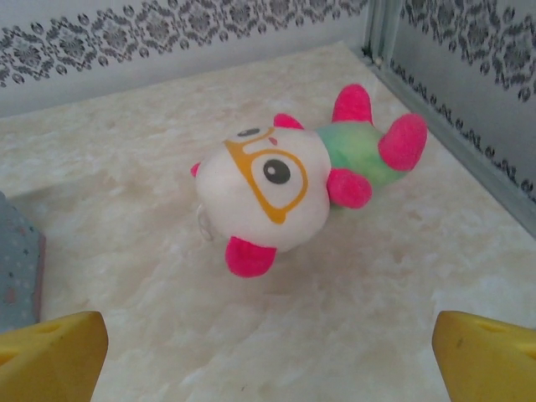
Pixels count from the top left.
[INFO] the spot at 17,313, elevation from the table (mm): 27
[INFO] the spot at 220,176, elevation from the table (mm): 75
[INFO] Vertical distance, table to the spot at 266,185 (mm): 75
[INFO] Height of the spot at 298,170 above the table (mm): 72
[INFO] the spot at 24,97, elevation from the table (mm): 16
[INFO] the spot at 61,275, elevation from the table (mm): 0
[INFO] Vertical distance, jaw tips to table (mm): 157
